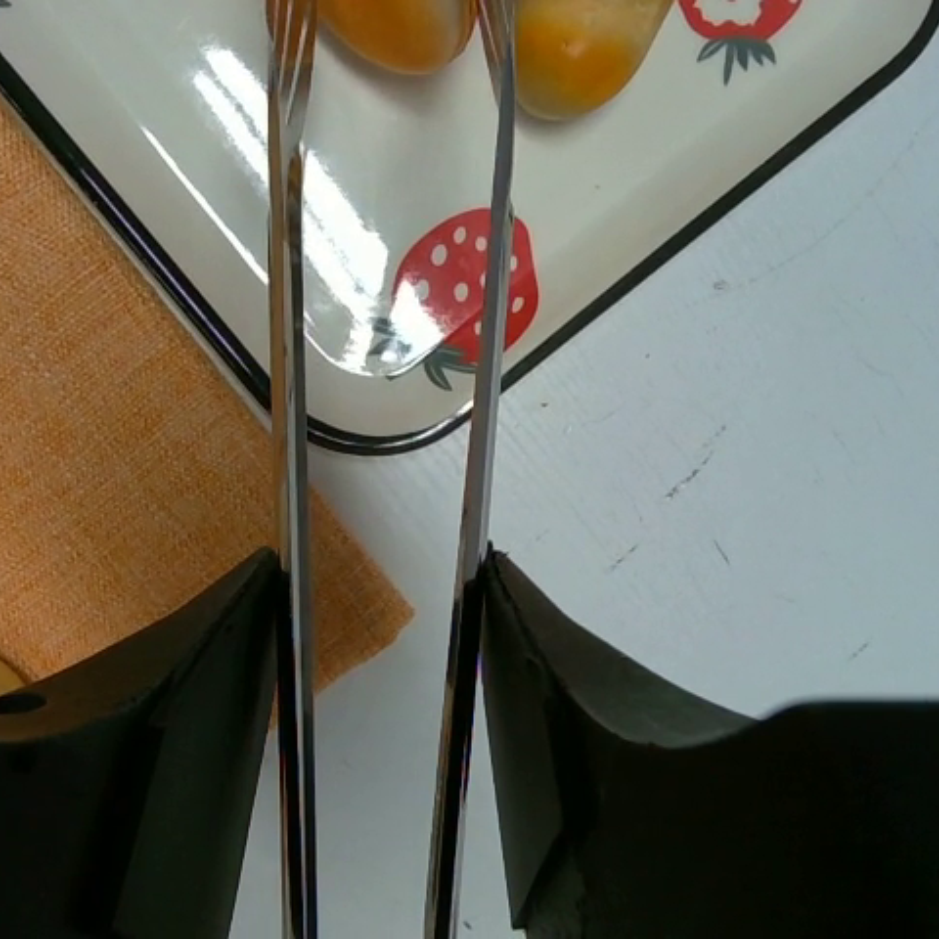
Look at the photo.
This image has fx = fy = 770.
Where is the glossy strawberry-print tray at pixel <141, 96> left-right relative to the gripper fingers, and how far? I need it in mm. The side offset from the fingertips to the glossy strawberry-print tray at pixel <141, 96> works out to 75 millimeters to the left.
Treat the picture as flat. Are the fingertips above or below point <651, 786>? The fingertips appear above point <651, 786> in the picture.
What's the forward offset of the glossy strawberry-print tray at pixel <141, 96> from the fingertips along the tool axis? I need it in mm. Measured along the approach axis, the fingertips are short of the glossy strawberry-print tray at pixel <141, 96> by 147 millimeters.
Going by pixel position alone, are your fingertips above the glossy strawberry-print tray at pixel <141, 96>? No.
